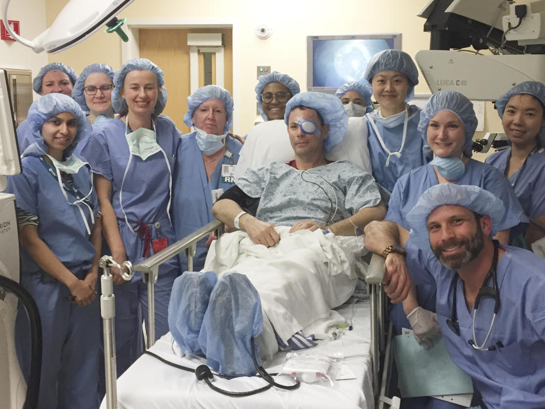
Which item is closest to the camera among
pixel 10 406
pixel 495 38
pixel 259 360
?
pixel 259 360

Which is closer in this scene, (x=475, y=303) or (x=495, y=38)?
(x=475, y=303)

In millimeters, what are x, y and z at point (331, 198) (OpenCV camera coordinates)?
(246, -25, 2531)

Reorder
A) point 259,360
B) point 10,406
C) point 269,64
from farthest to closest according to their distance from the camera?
1. point 269,64
2. point 10,406
3. point 259,360

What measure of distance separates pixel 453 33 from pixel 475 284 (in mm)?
1190

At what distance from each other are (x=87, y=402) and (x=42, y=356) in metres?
0.29

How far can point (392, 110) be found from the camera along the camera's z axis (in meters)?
2.66

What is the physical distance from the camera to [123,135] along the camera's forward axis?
2716 millimetres

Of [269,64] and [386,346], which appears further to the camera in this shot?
[269,64]

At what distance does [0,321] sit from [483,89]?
6.57 ft

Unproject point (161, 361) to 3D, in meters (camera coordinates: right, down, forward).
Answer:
(-0.32, 0.45, 1.77)

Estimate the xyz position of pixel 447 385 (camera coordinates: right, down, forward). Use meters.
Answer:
(0.58, 0.60, 2.02)

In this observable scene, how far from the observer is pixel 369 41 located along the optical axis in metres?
5.01

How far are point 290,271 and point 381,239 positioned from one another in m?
0.34

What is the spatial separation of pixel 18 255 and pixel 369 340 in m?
1.25

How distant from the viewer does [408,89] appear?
8.95 feet

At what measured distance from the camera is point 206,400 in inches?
62.1

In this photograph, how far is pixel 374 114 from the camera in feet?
9.03

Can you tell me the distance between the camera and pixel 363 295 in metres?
2.34

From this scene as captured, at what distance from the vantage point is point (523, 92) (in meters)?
2.48

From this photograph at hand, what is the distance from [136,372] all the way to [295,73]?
151 inches

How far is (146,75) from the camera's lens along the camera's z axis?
8.92 feet
